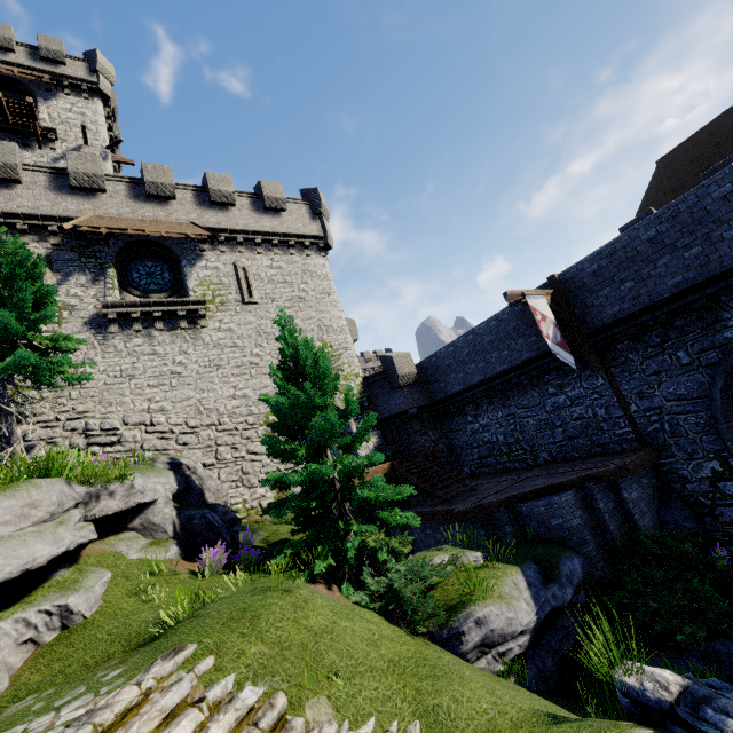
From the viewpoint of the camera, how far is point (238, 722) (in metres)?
3.87

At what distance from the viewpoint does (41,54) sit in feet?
78.9

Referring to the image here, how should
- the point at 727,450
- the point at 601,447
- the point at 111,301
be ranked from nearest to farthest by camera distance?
the point at 727,450
the point at 601,447
the point at 111,301

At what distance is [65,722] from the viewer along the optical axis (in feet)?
12.1

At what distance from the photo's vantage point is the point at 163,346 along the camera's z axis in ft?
54.5

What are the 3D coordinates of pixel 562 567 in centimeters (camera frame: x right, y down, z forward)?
(473, 484, 882)

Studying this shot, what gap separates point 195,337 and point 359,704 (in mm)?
16241

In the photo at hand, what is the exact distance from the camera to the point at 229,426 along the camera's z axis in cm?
1650

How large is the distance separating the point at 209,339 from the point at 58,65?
24056 millimetres

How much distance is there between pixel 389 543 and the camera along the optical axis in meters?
8.51

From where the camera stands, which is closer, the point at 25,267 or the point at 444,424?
the point at 25,267

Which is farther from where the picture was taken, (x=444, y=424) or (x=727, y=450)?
(x=444, y=424)

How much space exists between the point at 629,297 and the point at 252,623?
14.1 m

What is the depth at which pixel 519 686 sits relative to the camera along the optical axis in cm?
649

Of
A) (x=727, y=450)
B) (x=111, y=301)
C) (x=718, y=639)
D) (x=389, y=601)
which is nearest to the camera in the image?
(x=389, y=601)

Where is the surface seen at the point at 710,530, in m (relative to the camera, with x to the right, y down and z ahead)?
(11.04, 5.27, 11.76)

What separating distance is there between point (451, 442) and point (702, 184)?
591 inches

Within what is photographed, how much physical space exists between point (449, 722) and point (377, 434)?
619 inches

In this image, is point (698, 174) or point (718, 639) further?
point (698, 174)

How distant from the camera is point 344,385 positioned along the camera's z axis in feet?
66.7

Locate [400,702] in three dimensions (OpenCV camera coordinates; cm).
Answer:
(43, 426, 464)

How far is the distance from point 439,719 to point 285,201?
76.7 feet

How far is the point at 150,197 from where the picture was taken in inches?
727
